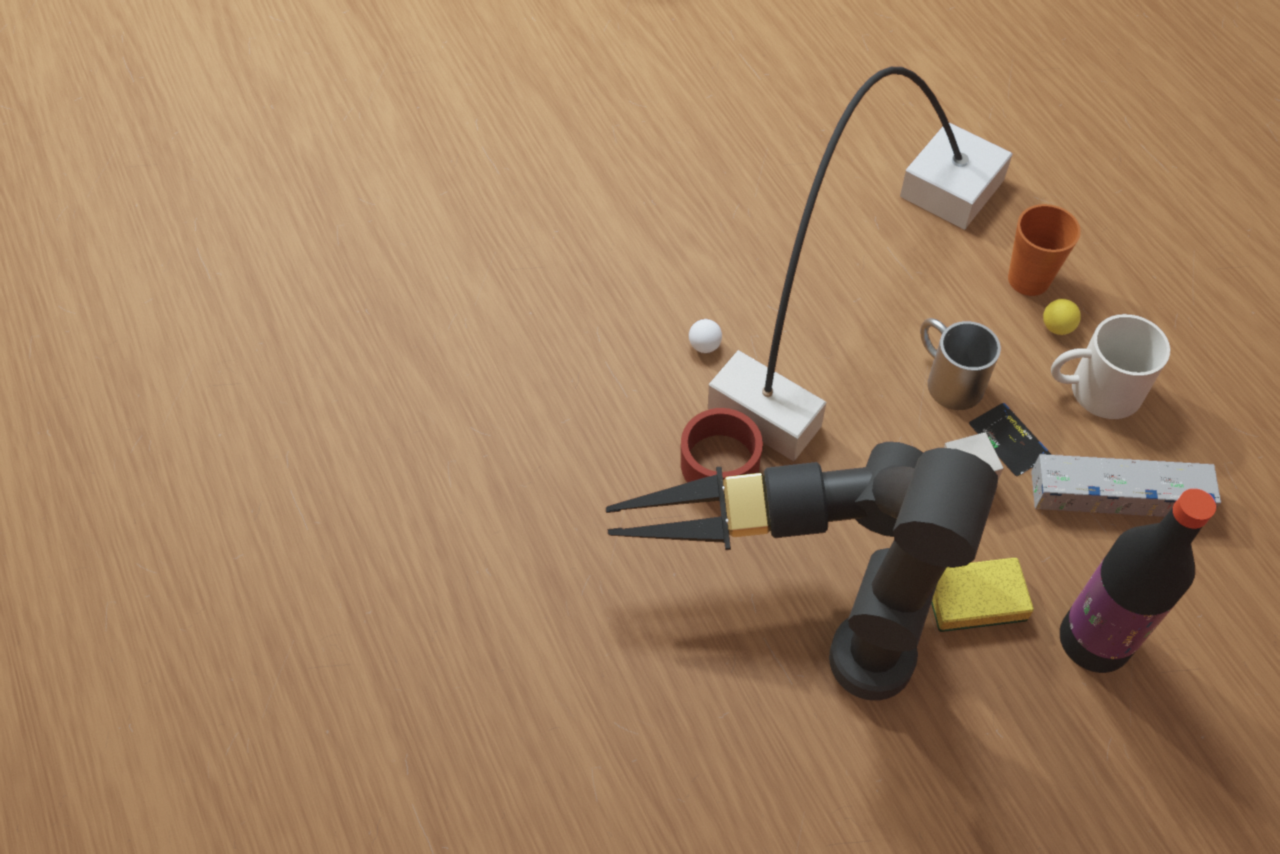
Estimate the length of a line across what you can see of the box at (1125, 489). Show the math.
Actual span: about 5.8 cm
Endpoints: (1124, 513), (1127, 460)
Span in pixels = sqrt((1127 - 1124)^2 + (513 - 460)^2) = 53 px
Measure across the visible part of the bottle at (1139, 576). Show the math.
Actual span: about 7.5 cm
Endpoints: (1109, 551), (1174, 605)
Span in pixels = sqrt((1174 - 1109)^2 + (605 - 551)^2) = 85 px
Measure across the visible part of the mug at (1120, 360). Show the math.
Actual span: about 11.9 cm
Endpoints: (1079, 402), (1155, 325)
Span in pixels = sqrt((1155 - 1079)^2 + (402 - 325)^2) = 108 px
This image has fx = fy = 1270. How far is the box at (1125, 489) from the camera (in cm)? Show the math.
Depth = focal length * actual span / span in pixels = 1270 * 5.8 / 53 = 139.0 cm
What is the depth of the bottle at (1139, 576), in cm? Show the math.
Depth = focal length * actual span / span in pixels = 1270 * 7.5 / 85 = 112.1 cm
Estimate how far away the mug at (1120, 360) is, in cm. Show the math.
Depth = focal length * actual span / span in pixels = 1270 * 11.9 / 108 = 139.9 cm
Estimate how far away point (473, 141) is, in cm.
173.0
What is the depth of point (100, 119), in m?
1.76
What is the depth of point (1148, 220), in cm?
163.7
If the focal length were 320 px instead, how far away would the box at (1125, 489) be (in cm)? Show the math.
Depth = focal length * actual span / span in pixels = 320 * 5.8 / 53 = 35.0 cm
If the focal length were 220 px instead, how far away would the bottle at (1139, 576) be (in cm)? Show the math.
Depth = focal length * actual span / span in pixels = 220 * 7.5 / 85 = 19.4 cm
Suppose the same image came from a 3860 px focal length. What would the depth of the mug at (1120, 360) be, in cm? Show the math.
Depth = focal length * actual span / span in pixels = 3860 * 11.9 / 108 = 425.3 cm
